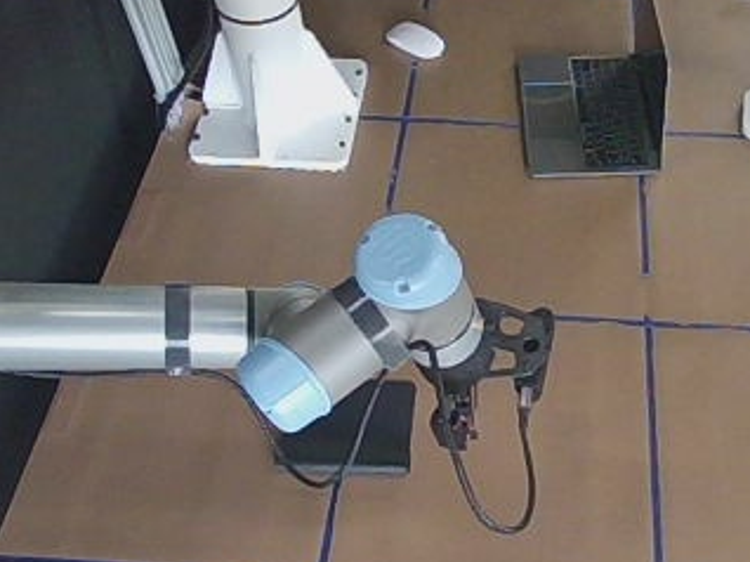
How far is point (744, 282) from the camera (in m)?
1.29
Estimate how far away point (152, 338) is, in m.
0.74
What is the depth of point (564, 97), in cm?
150.6
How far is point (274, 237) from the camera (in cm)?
133.7
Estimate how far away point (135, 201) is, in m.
1.38
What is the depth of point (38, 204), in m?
1.27
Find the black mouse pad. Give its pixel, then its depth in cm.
(385, 440), 112.7 cm
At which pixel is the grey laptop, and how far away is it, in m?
(607, 112), 1.495 m
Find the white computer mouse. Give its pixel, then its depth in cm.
(420, 41), 156.7 cm
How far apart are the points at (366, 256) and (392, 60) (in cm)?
101.9
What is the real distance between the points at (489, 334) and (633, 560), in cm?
41.1
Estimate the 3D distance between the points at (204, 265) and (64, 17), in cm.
41.2
